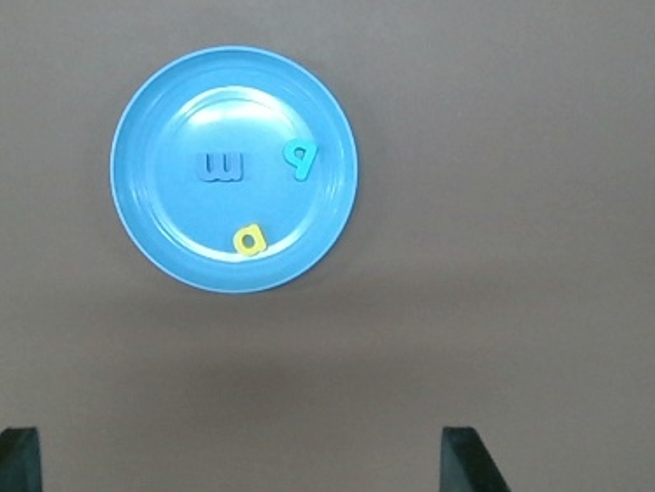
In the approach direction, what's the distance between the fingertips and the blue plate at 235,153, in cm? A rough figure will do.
40
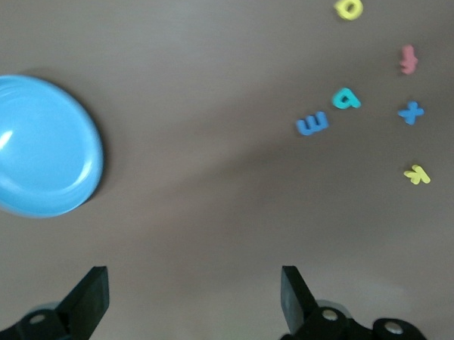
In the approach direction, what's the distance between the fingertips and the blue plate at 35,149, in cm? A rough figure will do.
25
